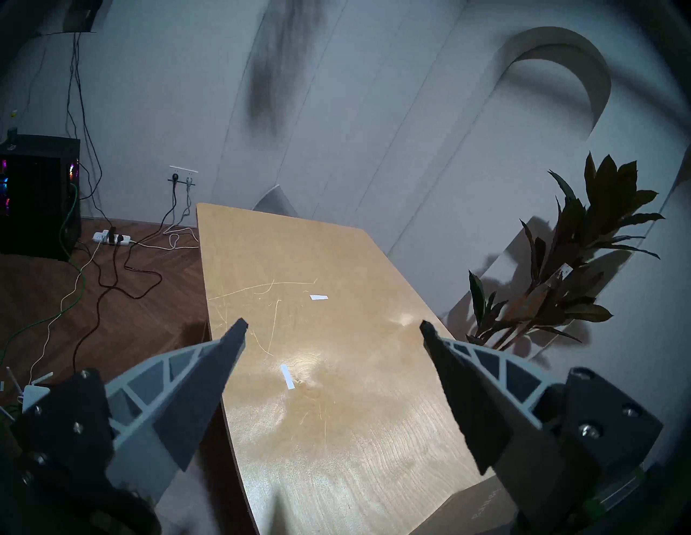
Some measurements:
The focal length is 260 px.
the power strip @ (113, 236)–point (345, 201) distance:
167.4 centimetres.
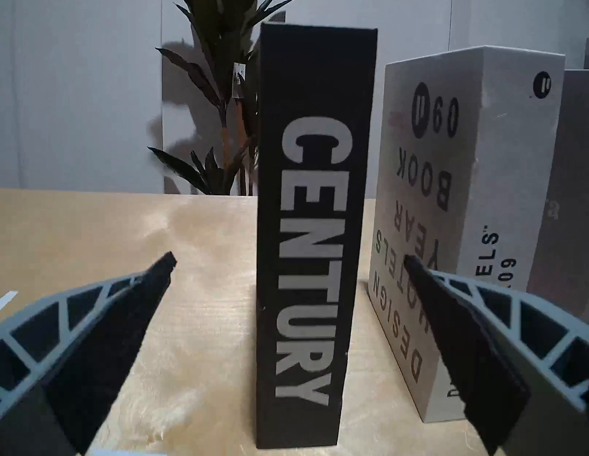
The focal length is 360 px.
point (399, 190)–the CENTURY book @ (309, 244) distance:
13.0 centimetres.
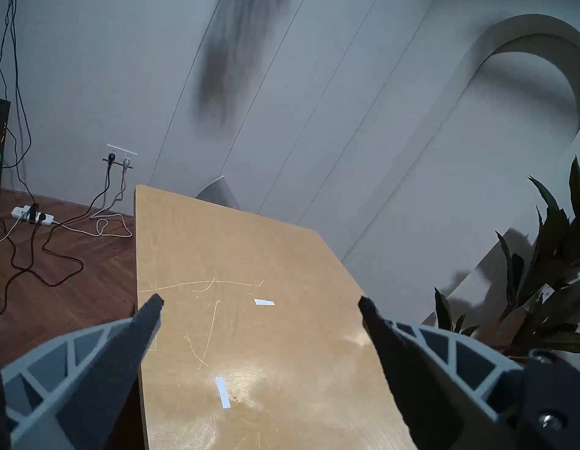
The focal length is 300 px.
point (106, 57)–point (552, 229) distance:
202.5 centimetres.
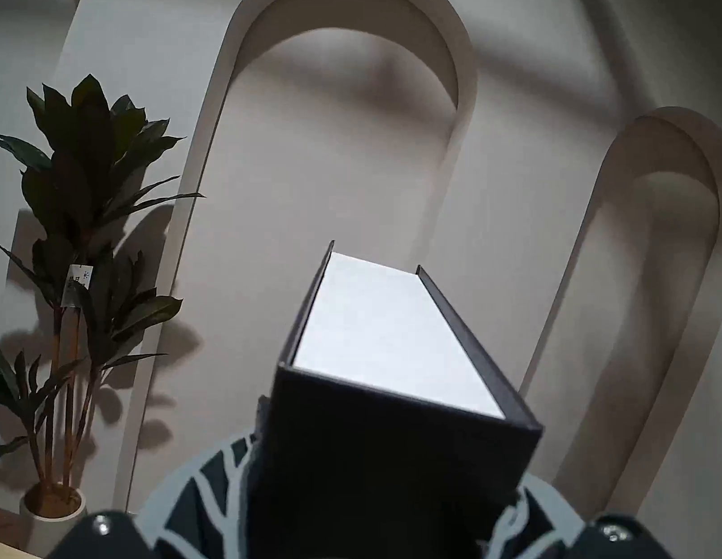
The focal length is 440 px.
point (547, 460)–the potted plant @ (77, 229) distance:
195.4 centimetres.
